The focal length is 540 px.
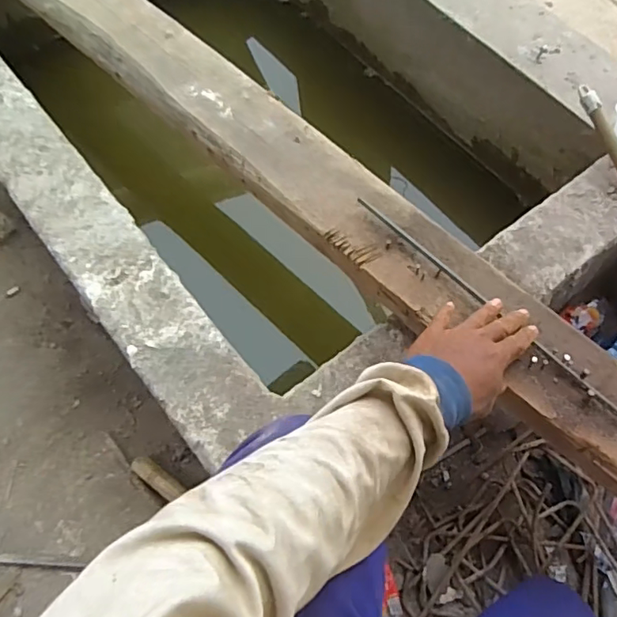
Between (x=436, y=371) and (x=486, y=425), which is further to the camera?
(x=486, y=425)

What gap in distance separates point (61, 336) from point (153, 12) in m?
0.55

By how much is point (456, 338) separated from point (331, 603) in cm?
24.1

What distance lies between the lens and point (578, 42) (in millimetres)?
823

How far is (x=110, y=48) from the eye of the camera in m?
0.82

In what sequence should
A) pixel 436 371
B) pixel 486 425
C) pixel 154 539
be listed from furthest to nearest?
pixel 486 425
pixel 436 371
pixel 154 539

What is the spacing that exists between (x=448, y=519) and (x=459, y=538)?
42 mm

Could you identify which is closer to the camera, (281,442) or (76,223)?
(281,442)

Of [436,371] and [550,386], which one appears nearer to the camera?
[436,371]

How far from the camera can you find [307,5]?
1198mm

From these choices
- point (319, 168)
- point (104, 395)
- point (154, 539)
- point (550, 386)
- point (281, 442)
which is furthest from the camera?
point (104, 395)

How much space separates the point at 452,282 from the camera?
23.32 inches

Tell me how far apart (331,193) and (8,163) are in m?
0.45

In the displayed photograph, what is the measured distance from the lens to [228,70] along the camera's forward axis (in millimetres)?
766

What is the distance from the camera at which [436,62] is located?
959mm

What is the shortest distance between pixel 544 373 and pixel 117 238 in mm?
544

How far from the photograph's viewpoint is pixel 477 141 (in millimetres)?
983

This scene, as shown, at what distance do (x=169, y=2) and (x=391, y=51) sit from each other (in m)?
0.54

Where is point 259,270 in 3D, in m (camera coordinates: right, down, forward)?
(-0.123, -0.099, 1.504)

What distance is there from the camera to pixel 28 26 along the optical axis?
115.7 cm

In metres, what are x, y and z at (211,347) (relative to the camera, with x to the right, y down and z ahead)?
(-0.107, 0.047, 0.644)

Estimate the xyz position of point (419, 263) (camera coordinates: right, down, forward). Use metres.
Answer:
(0.130, -0.051, 0.606)

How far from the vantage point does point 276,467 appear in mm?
328
